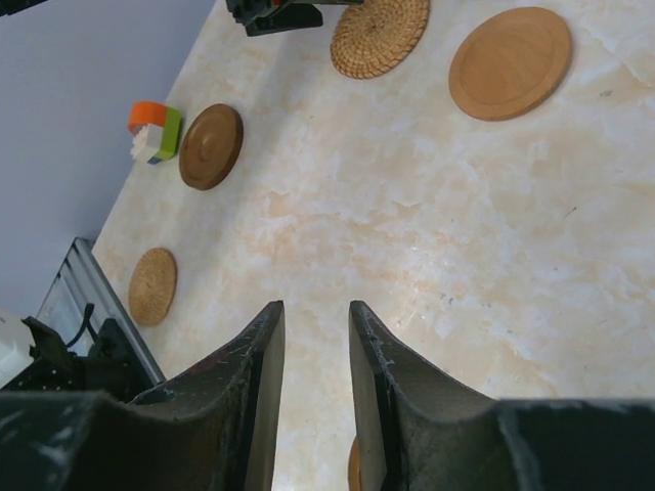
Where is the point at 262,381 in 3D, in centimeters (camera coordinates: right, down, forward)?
(-1.3, 2.7, 8.8)

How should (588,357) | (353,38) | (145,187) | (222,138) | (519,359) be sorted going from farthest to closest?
(145,187), (222,138), (353,38), (519,359), (588,357)

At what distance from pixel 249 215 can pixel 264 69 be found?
18.3 centimetres

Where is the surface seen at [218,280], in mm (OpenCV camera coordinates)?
(-121, 39, 491)

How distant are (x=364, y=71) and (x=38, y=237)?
588 mm

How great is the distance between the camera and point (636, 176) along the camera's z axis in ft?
0.888

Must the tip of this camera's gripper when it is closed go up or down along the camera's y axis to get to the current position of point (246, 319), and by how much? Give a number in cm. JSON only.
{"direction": "down", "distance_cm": 5.4}

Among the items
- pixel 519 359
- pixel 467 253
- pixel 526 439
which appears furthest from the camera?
pixel 467 253

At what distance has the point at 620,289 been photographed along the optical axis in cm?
26.2

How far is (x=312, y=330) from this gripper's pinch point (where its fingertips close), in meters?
0.253

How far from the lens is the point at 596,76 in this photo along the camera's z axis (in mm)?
298

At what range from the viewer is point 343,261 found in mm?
392

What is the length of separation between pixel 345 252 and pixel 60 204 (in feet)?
1.760

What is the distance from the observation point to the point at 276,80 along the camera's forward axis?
508mm

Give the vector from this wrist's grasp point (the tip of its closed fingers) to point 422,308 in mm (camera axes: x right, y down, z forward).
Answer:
(76, 26, 188)

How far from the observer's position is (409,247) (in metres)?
0.356

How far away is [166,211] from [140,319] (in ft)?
0.473

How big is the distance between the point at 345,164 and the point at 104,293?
42.7 centimetres

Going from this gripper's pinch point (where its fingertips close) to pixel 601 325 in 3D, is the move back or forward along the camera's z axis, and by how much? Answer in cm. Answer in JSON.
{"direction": "forward", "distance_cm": 11.5}

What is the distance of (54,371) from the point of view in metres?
0.446

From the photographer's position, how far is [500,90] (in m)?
0.331

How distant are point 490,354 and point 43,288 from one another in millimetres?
741

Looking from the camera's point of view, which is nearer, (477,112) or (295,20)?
(477,112)

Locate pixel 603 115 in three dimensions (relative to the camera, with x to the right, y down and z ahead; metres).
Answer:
(0.183, -0.086, 0.290)

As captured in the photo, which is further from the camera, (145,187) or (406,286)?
(145,187)

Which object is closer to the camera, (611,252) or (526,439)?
(526,439)

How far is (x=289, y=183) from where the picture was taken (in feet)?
1.499
